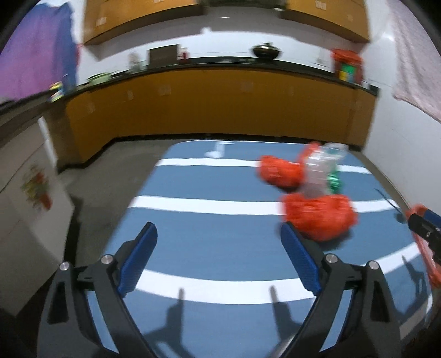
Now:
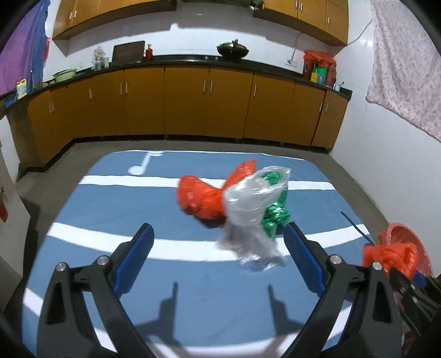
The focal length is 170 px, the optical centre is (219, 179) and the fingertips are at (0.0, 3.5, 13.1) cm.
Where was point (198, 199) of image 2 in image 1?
[281, 171]
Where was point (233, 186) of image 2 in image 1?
[311, 157]
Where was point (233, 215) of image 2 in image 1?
[313, 176]
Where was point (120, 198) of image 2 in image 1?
[206, 174]
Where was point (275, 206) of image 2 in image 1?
[332, 177]
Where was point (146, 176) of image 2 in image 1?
[225, 159]
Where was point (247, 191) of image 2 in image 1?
[321, 158]
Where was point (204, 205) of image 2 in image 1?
[286, 176]
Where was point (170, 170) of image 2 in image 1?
[244, 154]
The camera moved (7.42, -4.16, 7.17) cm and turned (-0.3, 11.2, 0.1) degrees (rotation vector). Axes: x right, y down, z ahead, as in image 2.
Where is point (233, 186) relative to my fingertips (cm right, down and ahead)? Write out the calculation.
Same point in image 1: (311, 157)
Lens distortion: too large to triangulate
Depth by eye ~ 16.6 cm
Right of the camera = (x - centre x) * depth / focal length = (233 - 219) * 16.6 / 170 = 1.4 cm
Down from the camera = (y - centre y) * depth / focal length = (186 - 179) * 16.6 / 170 = 0.7 cm
Offset = (right, down, depth) - fingertips = (1.4, 0.7, 16.6) - (0.0, 3.5, 13.1) = (1.4, -2.8, 3.5) cm
Between the fingers? no
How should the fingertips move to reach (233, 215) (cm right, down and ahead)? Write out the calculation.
Same point in image 1: (313, 176)
Lens distortion: too large to triangulate
Depth by eye ~ 16.1 cm
Right of the camera = (x - centre x) * depth / focal length = (233 - 219) * 16.1 / 170 = 1.3 cm
Down from the camera = (y - centre y) * depth / focal length = (215 - 179) * 16.1 / 170 = 3.4 cm
Offset = (right, down, depth) - fingertips = (1.3, 3.4, 16.1) - (0.0, 3.5, 13.1) = (1.3, -0.1, 3.0) cm
Between the fingers? no
